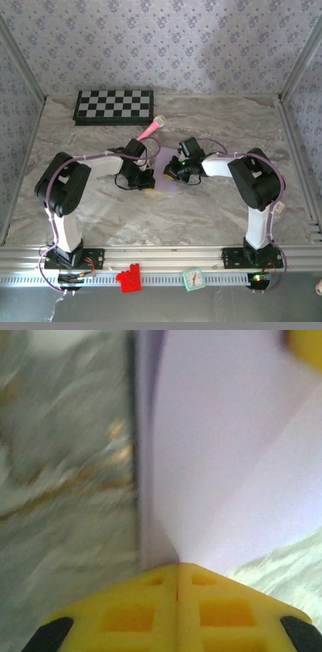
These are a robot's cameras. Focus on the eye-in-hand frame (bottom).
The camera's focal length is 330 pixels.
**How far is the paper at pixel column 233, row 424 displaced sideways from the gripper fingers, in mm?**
14 millimetres to the right.

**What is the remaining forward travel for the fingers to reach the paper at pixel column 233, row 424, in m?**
0.010 metres.

